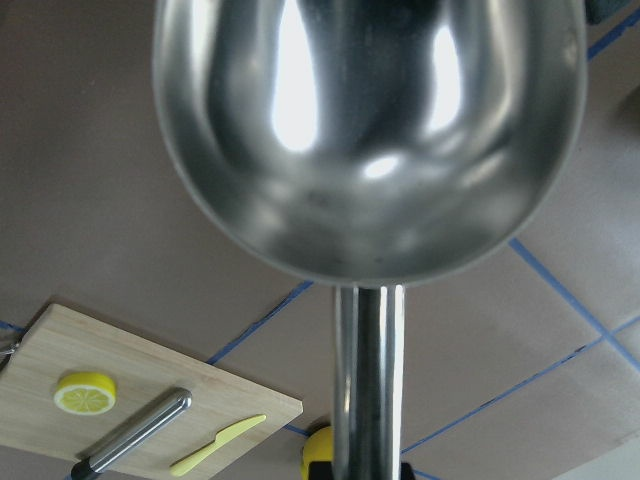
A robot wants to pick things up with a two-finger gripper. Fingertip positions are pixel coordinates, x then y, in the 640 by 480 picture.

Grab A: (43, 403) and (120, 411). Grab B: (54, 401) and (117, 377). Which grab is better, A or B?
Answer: B

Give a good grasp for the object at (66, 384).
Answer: [[46, 386], [125, 394]]

